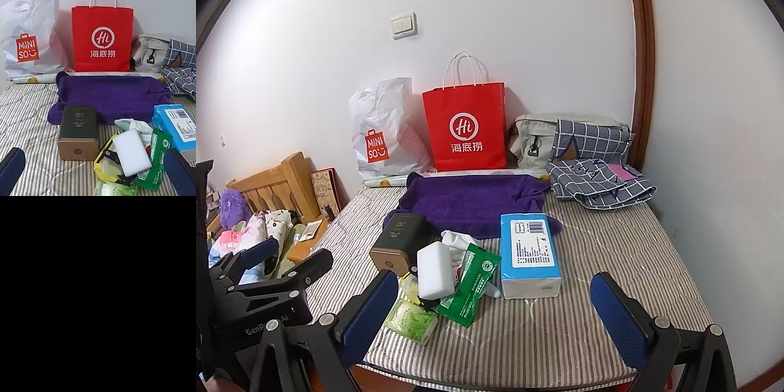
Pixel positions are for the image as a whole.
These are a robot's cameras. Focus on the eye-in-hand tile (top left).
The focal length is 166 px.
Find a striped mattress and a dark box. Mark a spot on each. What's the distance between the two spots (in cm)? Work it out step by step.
Striped mattress: at (33, 130), depth: about 41.2 cm
Dark box: at (79, 133), depth: about 32.5 cm
Difference in the image plane: about 13.3 cm
Depth difference = 41.2 - 32.5 = 8.7 cm
Total distance = sqrt(difference in the image plane^2 + depth difference^2) = sqrt(13.3^2 + 8.7^2) = 15.9 cm
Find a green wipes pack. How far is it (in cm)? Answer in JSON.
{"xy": [155, 161], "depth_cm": 29.4}
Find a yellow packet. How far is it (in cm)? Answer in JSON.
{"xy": [104, 164], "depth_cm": 29.3}
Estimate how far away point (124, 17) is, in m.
0.547
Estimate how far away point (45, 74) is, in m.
0.596
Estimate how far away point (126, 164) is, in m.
0.275
